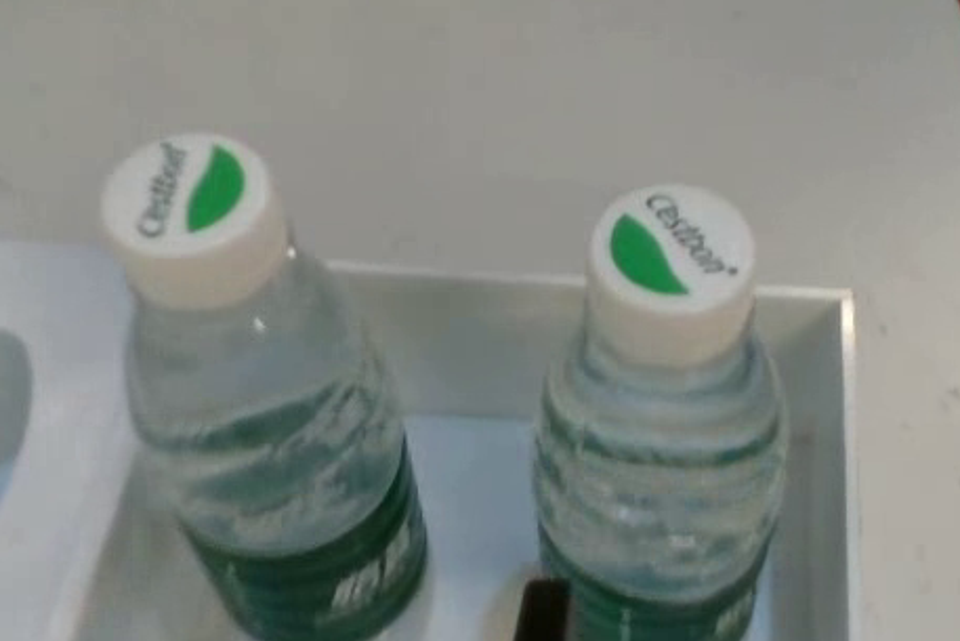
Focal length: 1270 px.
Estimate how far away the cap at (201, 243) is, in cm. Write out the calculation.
Actual span ≈ 3.4 cm
Opposite edges: (163, 139), (224, 305)
Span in the image = √((224 − 163)² + (305 − 139)²) = 177 px
Distance = focal length × actual span / span in the image = 1270 × 3.4 / 177 = 24.4 cm
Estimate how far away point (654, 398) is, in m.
0.26
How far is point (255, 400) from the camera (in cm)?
26.7
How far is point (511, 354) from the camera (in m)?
0.41
